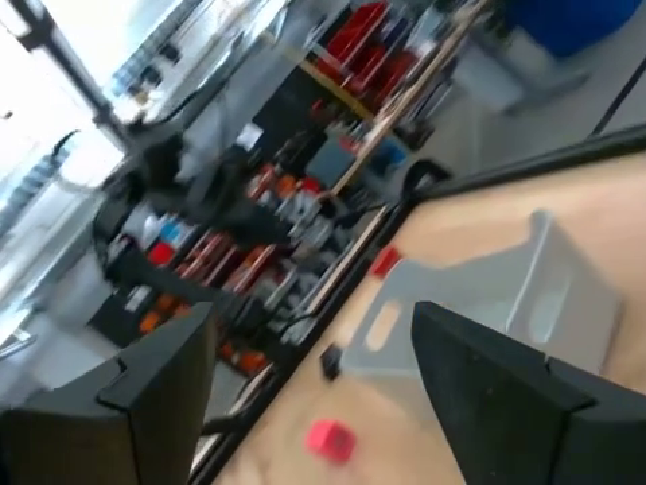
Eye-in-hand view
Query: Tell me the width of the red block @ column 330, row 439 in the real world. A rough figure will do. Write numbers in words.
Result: Forty-seven millimetres
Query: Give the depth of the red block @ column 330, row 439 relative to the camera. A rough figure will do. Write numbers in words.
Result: Four hundred forty-nine millimetres
